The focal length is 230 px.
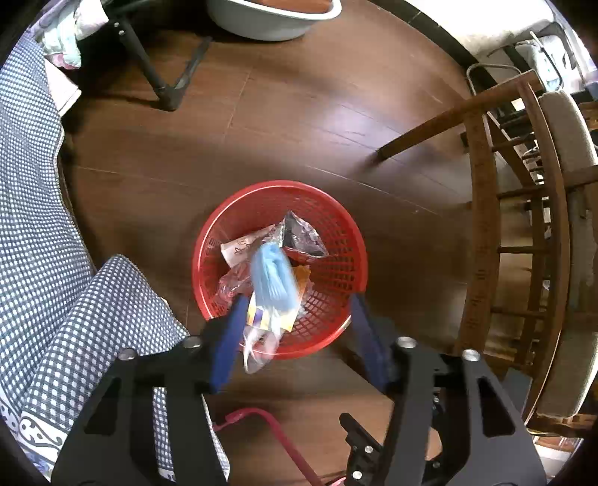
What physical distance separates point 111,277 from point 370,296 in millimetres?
489

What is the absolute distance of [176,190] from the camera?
1.232ft

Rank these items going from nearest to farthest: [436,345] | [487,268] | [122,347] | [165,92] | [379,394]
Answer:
[122,347] → [487,268] → [165,92] → [379,394] → [436,345]

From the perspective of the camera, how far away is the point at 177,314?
0.36 m

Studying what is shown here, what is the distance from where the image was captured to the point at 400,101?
0.59 metres

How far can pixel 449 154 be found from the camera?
652 millimetres

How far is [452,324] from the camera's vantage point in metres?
0.62

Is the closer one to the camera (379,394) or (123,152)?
(123,152)

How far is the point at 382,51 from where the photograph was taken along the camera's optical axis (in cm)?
59.4

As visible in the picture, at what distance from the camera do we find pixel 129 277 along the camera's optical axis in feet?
0.64

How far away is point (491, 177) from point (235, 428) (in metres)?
0.67

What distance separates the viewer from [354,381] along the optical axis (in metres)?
0.47

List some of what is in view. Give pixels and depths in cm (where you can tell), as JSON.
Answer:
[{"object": "basket", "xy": [336, 209], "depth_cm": 27.4}, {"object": "mask", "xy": [274, 279]}]

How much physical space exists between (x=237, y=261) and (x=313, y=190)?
0.14 metres

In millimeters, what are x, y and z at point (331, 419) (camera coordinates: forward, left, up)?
(451, -81, -459)

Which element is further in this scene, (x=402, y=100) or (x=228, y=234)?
(x=402, y=100)

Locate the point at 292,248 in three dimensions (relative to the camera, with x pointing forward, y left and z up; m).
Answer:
(0.295, 0.009, -0.012)

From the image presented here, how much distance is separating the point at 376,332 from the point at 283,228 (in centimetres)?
23.1
